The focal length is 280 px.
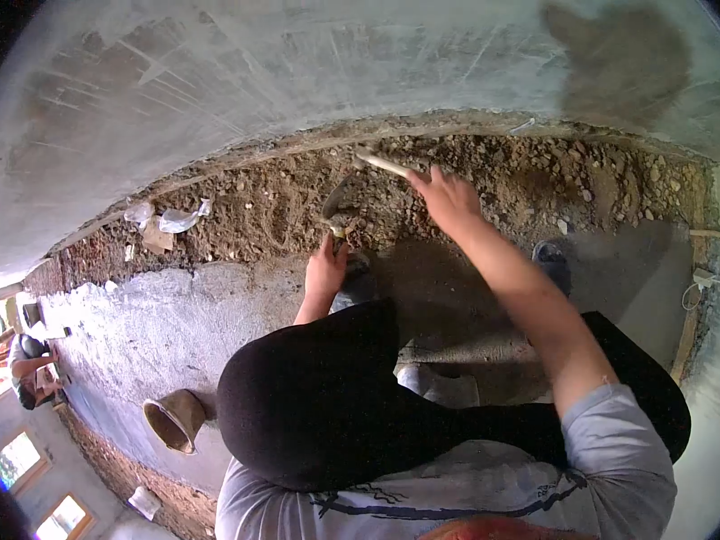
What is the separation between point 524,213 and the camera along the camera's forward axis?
2.026ft

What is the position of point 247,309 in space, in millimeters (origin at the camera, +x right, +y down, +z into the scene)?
(-321, 111, 740)

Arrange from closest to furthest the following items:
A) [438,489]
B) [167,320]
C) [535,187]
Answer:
1. [438,489]
2. [535,187]
3. [167,320]

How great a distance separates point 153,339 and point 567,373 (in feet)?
3.904

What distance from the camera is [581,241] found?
593mm

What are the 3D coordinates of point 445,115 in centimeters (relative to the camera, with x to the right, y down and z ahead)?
(18.0, -33.6, 51.4)

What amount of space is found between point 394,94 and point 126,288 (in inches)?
43.44

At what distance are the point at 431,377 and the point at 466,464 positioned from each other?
0.410m

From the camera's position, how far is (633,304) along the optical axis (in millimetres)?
579

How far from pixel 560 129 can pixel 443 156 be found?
33.5 cm

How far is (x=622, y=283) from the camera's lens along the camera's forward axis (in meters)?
0.568

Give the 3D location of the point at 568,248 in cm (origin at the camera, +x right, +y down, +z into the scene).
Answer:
(56.8, -6.0, 60.0)

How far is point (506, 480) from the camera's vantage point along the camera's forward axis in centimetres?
19.9

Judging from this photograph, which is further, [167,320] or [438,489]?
[167,320]

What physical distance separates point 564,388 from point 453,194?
14.28 inches

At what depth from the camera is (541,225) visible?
613mm

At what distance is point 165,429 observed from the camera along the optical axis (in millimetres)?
745

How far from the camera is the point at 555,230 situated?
0.612m

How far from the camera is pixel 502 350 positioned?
0.695 m

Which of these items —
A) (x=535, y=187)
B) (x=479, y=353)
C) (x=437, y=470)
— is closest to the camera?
(x=437, y=470)

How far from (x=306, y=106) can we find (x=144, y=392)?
4.203 feet

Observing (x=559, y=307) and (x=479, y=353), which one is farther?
(x=479, y=353)

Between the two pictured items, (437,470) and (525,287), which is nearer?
(437,470)
